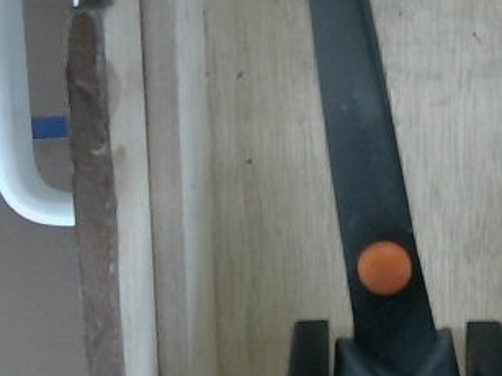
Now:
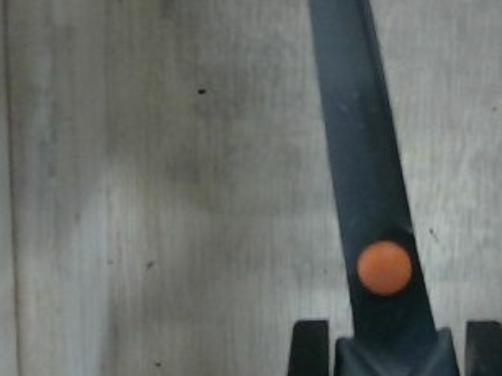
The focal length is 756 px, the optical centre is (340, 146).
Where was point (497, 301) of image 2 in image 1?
out of view
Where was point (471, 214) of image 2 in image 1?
out of view
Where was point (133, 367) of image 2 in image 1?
[230, 161]
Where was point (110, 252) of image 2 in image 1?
[208, 63]
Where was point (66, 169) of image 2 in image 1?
out of view
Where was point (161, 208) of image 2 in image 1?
[248, 23]
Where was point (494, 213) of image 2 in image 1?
out of view
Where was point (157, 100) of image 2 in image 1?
out of view
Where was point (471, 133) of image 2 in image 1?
out of view
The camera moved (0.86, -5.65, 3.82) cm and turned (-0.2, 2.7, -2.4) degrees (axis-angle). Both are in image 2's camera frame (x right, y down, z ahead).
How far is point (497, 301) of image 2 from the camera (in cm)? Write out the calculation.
Match in image 1: out of view, so can't triangulate
Depth ≈ 20.3 cm
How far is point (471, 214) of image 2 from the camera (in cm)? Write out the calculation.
Match in image 1: out of view, so can't triangulate
Depth ≈ 19.9 cm
